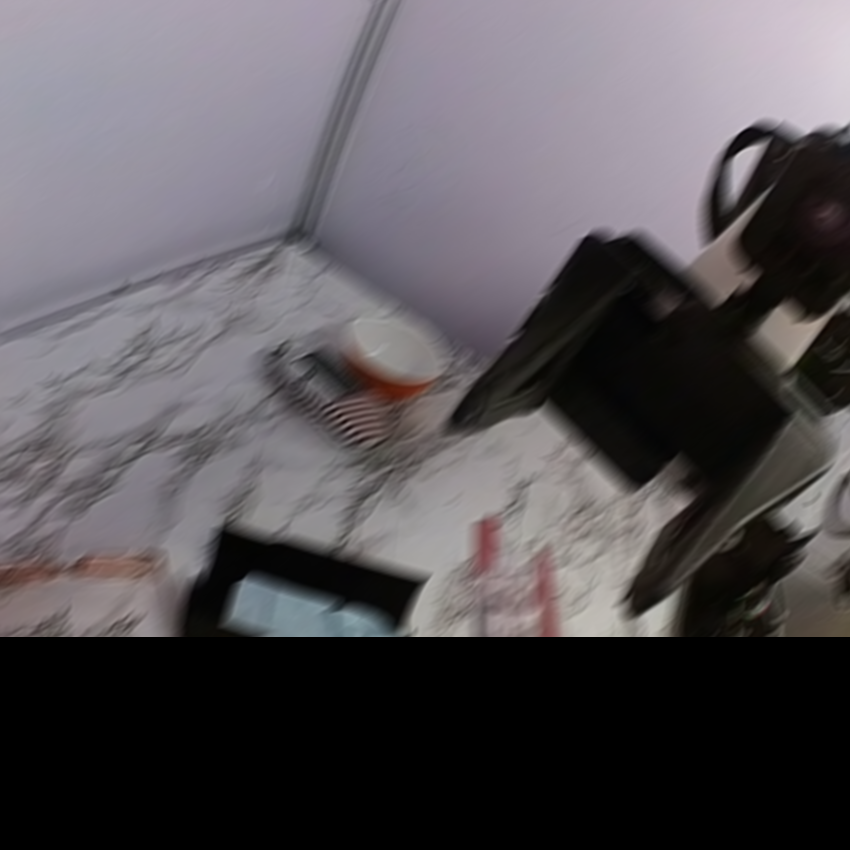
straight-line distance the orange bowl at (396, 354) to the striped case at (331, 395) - 13.9 cm
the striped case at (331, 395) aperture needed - 6.1 cm
